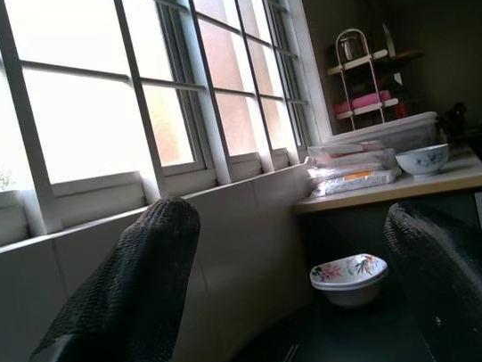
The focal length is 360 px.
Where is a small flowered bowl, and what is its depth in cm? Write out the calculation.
Location: (349, 275)
Endpoints: (319, 291), (388, 271)
Size in pixels = sqrt((388 - 319)**2 + (291 - 271)**2) = 72 px
True size ~ 12.8 cm
Distance from the camera = focal length * true size / size in pixels = 360 * 12.8 / 72 = 64.0 cm
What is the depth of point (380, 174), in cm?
84.0
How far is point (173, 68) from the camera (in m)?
0.73
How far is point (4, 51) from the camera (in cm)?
40.5
